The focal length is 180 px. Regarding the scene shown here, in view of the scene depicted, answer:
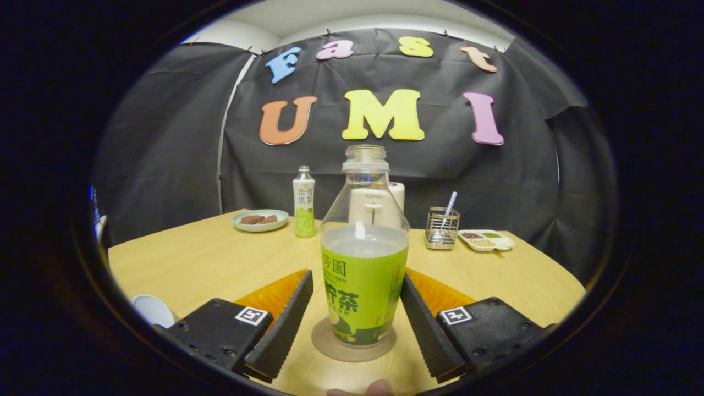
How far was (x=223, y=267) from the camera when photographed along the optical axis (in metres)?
0.255

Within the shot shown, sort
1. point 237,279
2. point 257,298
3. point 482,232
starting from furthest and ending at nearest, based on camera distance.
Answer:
point 482,232, point 237,279, point 257,298

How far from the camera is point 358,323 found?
104 millimetres

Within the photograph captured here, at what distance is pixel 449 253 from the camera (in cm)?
35.9

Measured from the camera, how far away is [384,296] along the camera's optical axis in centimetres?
10.5

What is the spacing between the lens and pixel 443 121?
1.890 ft

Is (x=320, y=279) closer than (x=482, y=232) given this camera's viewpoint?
Yes

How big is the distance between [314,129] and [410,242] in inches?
25.03

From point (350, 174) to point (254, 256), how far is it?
0.341 meters

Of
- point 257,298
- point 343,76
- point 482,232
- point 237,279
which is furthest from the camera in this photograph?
point 343,76

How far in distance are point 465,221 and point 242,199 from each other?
3.498 ft

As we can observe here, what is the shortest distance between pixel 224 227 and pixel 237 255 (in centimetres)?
25.0

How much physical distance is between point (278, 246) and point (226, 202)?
733 millimetres

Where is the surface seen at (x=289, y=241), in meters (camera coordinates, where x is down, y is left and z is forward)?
(0.121, 0.179, 0.431)

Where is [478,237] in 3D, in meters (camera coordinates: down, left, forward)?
(0.121, -0.351, 0.414)

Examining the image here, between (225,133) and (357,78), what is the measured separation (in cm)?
83.2

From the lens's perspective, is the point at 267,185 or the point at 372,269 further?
the point at 267,185

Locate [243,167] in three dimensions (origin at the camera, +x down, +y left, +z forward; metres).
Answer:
(-0.204, 0.592, 0.769)

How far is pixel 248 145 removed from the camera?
29.78 inches

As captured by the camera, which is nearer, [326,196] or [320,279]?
[320,279]

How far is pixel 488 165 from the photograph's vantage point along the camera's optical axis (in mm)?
541

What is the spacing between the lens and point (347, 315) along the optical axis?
0.106m

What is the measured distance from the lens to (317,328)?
0.508 ft
